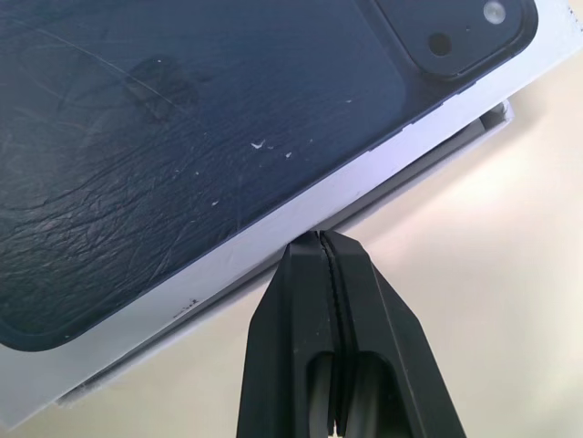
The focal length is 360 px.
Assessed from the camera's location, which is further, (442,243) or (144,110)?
(442,243)

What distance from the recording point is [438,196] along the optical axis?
14.4 cm

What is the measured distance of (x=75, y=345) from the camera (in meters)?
0.081

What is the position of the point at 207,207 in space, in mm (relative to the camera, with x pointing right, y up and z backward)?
(-19, 3, -88)

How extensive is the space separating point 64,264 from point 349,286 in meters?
0.065

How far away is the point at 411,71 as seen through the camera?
9.8cm

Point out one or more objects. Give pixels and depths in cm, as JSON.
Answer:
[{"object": "white box", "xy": [459, 145], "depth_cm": 11.7}]

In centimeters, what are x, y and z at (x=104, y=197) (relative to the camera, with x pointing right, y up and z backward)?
(-4.3, 0.5, -8.5)

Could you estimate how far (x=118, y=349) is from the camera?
8.3 cm

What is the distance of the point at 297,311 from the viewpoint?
0.065 m

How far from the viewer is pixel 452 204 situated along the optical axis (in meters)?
0.144

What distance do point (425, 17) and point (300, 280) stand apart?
8.3 cm

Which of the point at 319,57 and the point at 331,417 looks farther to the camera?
the point at 319,57

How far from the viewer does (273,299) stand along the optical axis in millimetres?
71

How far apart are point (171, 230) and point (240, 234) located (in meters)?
0.017

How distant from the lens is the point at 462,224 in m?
0.143

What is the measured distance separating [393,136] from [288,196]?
0.108 ft

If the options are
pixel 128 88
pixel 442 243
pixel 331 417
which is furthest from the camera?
pixel 442 243
